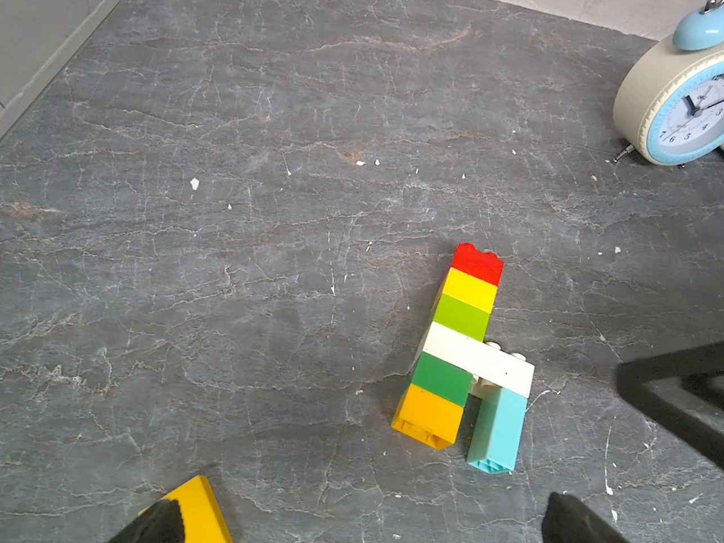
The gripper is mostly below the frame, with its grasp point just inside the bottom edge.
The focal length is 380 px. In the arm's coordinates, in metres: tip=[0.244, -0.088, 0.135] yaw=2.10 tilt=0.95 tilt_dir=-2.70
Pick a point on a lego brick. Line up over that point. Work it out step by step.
Lego brick: at (426, 416)
Spot straight below the gripper: (335, 521)
Error right in the image ~ 0.045 m
Error up in the image ~ 0.047 m
Image right, in the arm's axes = (cos(yaw), sin(yaw)) = (cos(2.10), sin(2.10)) = (-0.505, 0.863)
Image up, in the arm's axes = (-sin(yaw), cos(yaw)) = (-0.863, -0.505)
Move = error right * image right + error up * image up = 0.045 * (-0.505, 0.863) + 0.047 * (-0.863, -0.505) = (-0.063, 0.015) m
Target = tip + move = (0.244, -0.088) + (-0.063, 0.015) = (0.181, -0.073) m
Distance to move = sqrt((-0.063)**2 + 0.015**2) = 0.065 m
Lined up already (within 0.02 m)? 0.065 >= 0.02, so no
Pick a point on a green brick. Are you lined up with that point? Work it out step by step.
Green brick: at (437, 376)
Spot straight below the gripper: (335, 521)
Error right in the image ~ 0.053 m
Error up in the image ~ 0.067 m
Image right, in the arm's axes = (cos(yaw), sin(yaw)) = (cos(2.10), sin(2.10)) = (-0.505, 0.863)
Image up, in the arm's axes = (-sin(yaw), cos(yaw)) = (-0.863, -0.505)
Move = error right * image right + error up * image up = 0.053 * (-0.505, 0.863) + 0.067 * (-0.863, -0.505) = (-0.085, 0.012) m
Target = tip + move = (0.244, -0.088) + (-0.085, 0.012) = (0.159, -0.076) m
Distance to move = sqrt((-0.085)**2 + 0.012**2) = 0.086 m
Lined up (within 0.02 m)? 0.086 >= 0.02, so no
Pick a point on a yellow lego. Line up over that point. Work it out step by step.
Yellow lego: at (463, 287)
Spot straight below the gripper: (335, 521)
Error right in the image ~ 0.074 m
Error up in the image ~ 0.121 m
Image right, in the arm's axes = (cos(yaw), sin(yaw)) = (cos(2.10), sin(2.10)) = (-0.505, 0.863)
Image up, in the arm's axes = (-sin(yaw), cos(yaw)) = (-0.863, -0.505)
Move = error right * image right + error up * image up = 0.074 * (-0.505, 0.863) + 0.121 * (-0.863, -0.505) = (-0.142, 0.003) m
Target = tip + move = (0.244, -0.088) + (-0.142, 0.003) = (0.102, -0.085) m
Distance to move = sqrt((-0.142)**2 + 0.003**2) = 0.142 m
Lined up already (within 0.02 m)? 0.142 >= 0.02, so no
